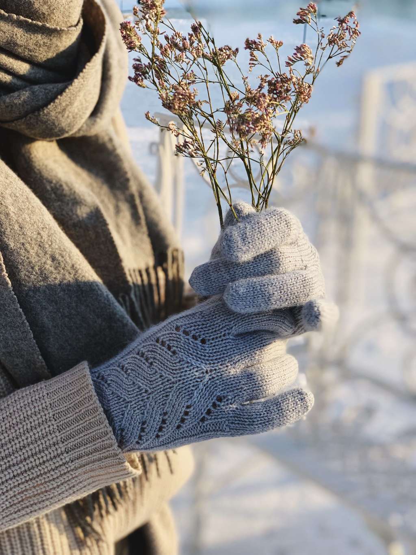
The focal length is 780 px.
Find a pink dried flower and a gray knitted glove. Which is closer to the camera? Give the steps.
Pink dried flower: pixel (179, 100), depth ≈ 45.5 cm
Gray knitted glove: pixel (203, 378), depth ≈ 50.3 cm
Compare the depths: 45.5 < 50.3
Closer to the camera: pink dried flower
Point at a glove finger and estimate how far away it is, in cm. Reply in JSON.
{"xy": [252, 268], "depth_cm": 49.1}
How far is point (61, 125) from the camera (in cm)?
54.8
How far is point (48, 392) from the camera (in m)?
0.512
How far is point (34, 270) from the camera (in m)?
0.524
